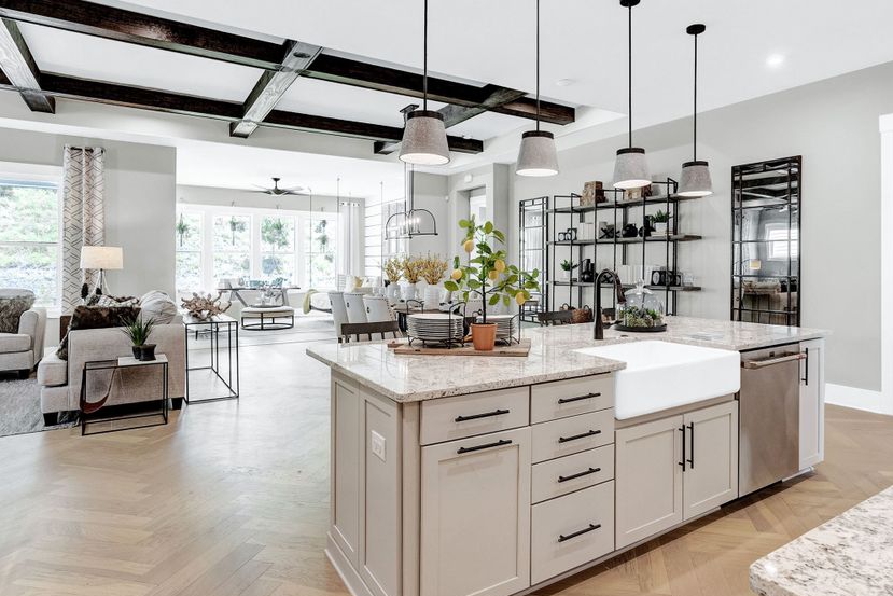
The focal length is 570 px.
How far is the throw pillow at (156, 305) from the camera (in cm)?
478.5
